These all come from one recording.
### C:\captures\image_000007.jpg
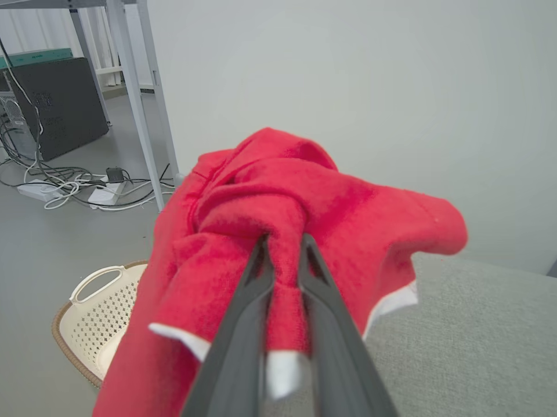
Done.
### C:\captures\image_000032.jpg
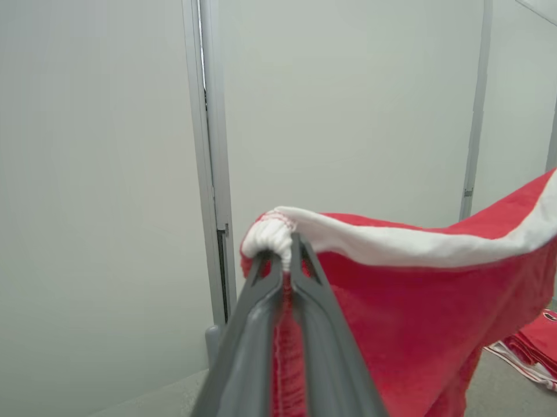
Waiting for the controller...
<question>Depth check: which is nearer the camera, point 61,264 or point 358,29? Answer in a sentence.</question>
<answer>From the camera's viewpoint, the closer of point 61,264 and point 358,29 is point 61,264.</answer>
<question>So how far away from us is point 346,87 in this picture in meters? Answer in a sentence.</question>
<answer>The estimated depth of point 346,87 from the camera is 0.776 m.</answer>
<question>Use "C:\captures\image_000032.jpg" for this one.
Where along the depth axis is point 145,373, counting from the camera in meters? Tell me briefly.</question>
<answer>The range from the camera to point 145,373 is 0.673 m.</answer>
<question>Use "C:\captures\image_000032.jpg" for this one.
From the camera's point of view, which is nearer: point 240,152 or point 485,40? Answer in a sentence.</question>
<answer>From the camera's viewpoint, the closer of point 240,152 and point 485,40 is point 240,152.</answer>
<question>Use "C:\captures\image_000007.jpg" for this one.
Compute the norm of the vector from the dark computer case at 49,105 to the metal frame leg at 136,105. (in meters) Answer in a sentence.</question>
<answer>Between the dark computer case at 49,105 and the metal frame leg at 136,105, the distance is 1.016 m.</answer>
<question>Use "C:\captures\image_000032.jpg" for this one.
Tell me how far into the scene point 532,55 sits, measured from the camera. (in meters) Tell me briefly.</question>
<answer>The range from the camera to point 532,55 is 0.940 m.</answer>
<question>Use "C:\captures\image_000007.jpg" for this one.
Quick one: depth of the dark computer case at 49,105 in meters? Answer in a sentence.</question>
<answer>From where the picture was taken, the dark computer case at 49,105 is about 1.566 m away.</answer>
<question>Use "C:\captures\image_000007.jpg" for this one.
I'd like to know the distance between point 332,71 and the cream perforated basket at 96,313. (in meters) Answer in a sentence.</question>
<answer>The segment joining point 332,71 and the cream perforated basket at 96,313 has a length of 0.706 m.</answer>
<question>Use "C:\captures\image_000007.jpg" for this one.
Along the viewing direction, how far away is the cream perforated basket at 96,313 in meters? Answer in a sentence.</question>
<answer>The cream perforated basket at 96,313 sits 0.609 m from the camera.</answer>
